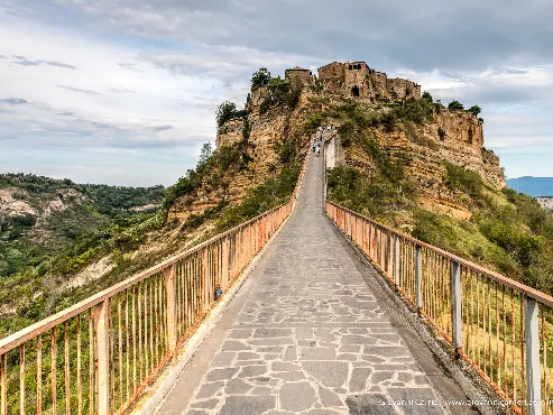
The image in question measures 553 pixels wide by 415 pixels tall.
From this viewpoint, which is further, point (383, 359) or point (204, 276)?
point (204, 276)

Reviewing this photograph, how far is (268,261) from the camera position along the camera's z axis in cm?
1235

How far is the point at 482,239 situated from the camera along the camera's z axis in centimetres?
3220

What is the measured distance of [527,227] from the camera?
47.3 m

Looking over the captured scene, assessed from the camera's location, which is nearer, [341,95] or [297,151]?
[297,151]

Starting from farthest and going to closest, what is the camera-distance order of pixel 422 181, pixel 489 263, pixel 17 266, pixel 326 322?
pixel 17 266 > pixel 422 181 > pixel 489 263 > pixel 326 322

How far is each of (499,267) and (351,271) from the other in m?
18.5

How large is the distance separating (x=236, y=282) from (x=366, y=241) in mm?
4878

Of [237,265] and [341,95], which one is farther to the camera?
[341,95]

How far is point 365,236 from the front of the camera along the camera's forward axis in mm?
12915

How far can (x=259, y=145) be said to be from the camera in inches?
1953

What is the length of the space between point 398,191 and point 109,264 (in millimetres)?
29278

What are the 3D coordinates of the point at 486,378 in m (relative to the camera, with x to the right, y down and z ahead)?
(2.22, 1.81, 4.34)

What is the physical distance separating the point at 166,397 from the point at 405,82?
76032mm

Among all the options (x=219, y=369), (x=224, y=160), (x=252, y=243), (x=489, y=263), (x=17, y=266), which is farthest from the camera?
(x=17, y=266)

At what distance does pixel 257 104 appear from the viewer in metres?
58.5

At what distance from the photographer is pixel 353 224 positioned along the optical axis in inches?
599

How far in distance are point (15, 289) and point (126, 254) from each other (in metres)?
10.7

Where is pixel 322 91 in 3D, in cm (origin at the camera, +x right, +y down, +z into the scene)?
(563, -1414, 5155)

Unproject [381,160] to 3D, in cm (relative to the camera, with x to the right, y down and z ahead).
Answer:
(1068, -472, 4240)

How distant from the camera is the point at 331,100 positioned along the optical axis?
166 ft

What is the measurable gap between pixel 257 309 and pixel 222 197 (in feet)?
129

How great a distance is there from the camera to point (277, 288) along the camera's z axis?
9216 millimetres
